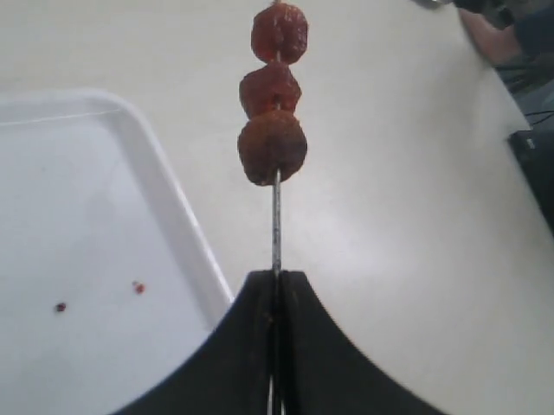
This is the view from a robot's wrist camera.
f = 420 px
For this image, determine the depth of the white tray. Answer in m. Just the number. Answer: 0.220
